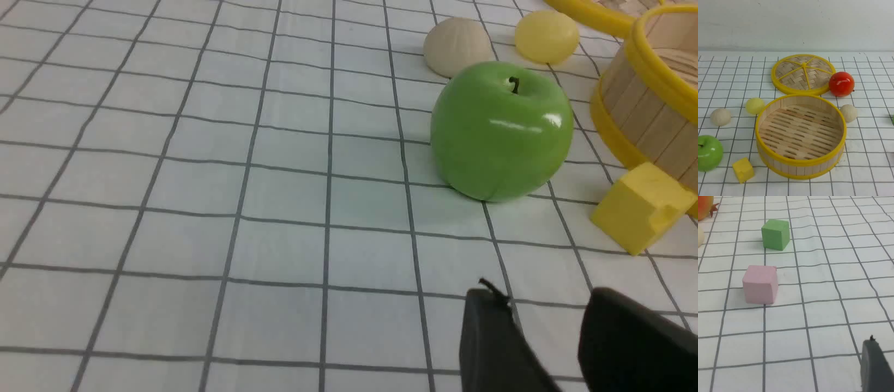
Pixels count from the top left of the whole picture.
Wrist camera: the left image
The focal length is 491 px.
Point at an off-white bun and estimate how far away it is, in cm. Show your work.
Pixel: (457, 47)
Edges: (424, 59), (486, 32)
Size in pixels = √((486 − 424)² + (59 − 32)²) = 68 px
Actual size ≈ 5.1 cm
Depth = focal length × actual size / size in pixels = 491 × 5.1 / 68 = 36.8 cm
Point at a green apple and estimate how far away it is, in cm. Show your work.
Pixel: (500, 130)
Edges: (433, 107), (564, 158)
Size in pixels = √((564 − 433)² + (158 − 107)²) = 141 px
Actual size ≈ 7.8 cm
Depth = focal length × actual size / size in pixels = 491 × 7.8 / 141 = 27.2 cm
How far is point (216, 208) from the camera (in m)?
0.27
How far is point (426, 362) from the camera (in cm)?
22.5
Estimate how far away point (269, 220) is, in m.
0.27
